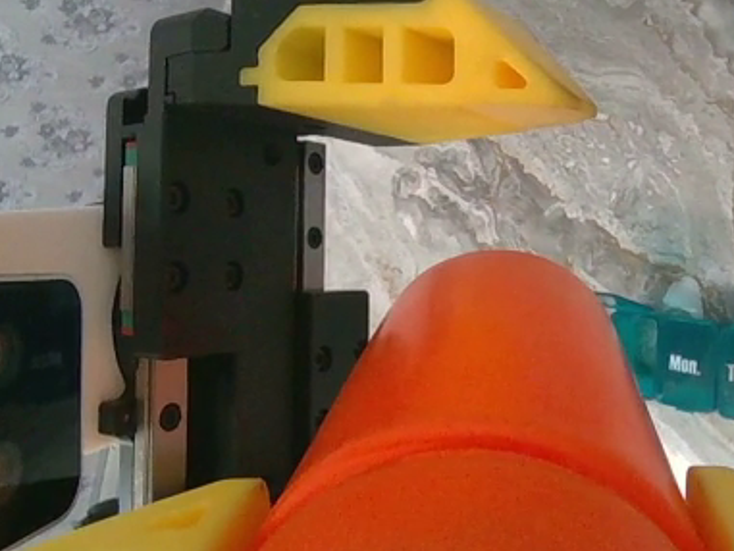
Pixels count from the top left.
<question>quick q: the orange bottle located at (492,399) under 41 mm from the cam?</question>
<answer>no</answer>
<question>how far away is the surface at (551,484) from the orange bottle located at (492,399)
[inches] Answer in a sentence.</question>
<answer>The vector from the orange bottle located at (492,399) to the surface at (551,484) has a length of 0.6 in.</answer>
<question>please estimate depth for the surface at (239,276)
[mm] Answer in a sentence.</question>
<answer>Along the camera's viewing axis, the surface at (239,276) is 181 mm out.</answer>
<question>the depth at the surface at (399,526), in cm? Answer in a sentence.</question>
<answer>Along the camera's viewing axis, the surface at (399,526) is 6.2 cm out.</answer>
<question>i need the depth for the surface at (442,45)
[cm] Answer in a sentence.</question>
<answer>The distance from the camera to the surface at (442,45) is 13.8 cm.</answer>
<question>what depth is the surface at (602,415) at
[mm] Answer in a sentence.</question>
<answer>From the lens, the surface at (602,415) is about 82 mm away.</answer>
